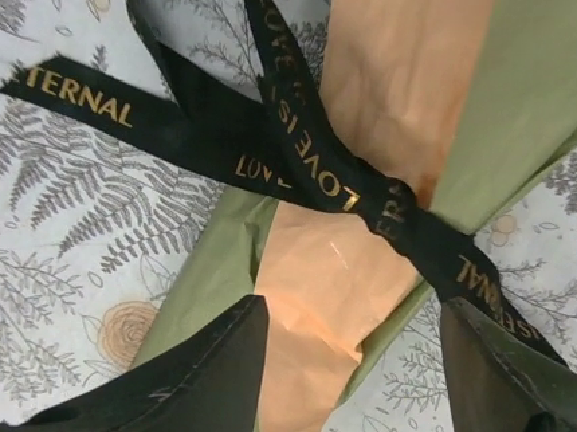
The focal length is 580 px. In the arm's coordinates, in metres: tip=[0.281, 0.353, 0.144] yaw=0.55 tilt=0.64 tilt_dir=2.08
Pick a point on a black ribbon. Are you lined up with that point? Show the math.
Black ribbon: pixel (265, 146)
Going straight down, the gripper lands at: (347, 235)
Gap right in the picture: about -0.034 m
Gap up in the picture: about 0.033 m
Picture right, in the arm's axes = (cos(yaw), sin(yaw)) = (cos(0.55), sin(0.55)) = (0.853, 0.523)
Picture up, in the arm's axes = (-sin(yaw), cos(yaw)) = (-0.523, 0.853)
Move = gap right * picture right + gap up * picture up = -0.034 * (0.853, 0.523) + 0.033 * (-0.523, 0.853) = (-0.046, 0.010) m
Goal = tip + move = (0.281, 0.353) + (-0.046, 0.010) = (0.235, 0.363) m
Distance to move = sqrt((-0.046)^2 + 0.010^2) = 0.047 m
Lined up (within 0.02 m)? 0.047 >= 0.02, so no
